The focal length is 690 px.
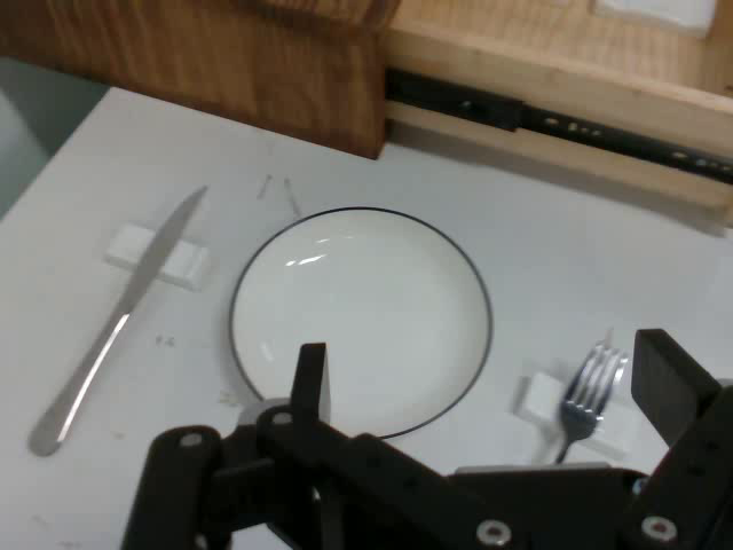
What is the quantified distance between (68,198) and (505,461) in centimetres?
40.0

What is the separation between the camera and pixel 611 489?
108 millimetres

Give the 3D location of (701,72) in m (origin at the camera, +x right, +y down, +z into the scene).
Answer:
(0.290, -0.175, 0.608)

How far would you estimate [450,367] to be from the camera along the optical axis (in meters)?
0.479

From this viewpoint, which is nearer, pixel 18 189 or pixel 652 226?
pixel 652 226

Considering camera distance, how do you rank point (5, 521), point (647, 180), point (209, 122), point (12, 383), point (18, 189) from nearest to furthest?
point (5, 521), point (12, 383), point (647, 180), point (209, 122), point (18, 189)

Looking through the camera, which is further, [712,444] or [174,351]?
[174,351]

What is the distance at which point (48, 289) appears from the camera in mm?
529

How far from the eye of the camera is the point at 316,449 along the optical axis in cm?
12.1

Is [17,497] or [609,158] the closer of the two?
[17,497]

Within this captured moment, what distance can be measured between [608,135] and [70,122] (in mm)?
624

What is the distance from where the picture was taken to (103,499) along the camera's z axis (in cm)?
45.0

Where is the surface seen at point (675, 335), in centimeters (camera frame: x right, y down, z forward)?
(22.3, 4.4, 50.7)

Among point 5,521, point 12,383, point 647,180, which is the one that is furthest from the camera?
point 647,180

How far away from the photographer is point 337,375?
481 millimetres

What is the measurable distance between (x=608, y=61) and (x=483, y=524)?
603 millimetres

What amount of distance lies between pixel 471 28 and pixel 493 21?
0.073 feet

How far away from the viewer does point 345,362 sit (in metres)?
0.487

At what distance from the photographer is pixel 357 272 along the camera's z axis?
0.519m

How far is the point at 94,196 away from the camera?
0.573 meters

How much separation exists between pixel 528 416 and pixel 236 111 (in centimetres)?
34.7

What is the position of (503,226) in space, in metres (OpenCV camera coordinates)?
(0.109, -0.038, 0.555)

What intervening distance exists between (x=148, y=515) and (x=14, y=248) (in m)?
0.508
